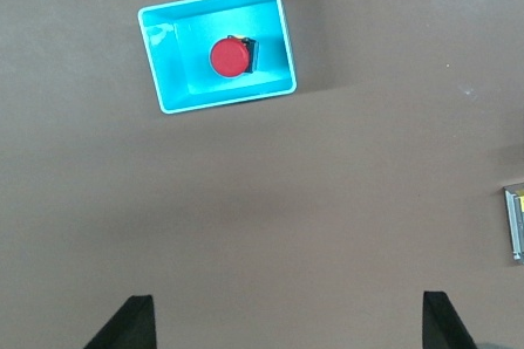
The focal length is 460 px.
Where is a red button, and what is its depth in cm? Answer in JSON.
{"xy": [229, 56], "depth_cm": 44.7}
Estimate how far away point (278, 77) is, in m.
0.529
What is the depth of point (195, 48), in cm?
52.6
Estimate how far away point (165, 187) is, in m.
0.563
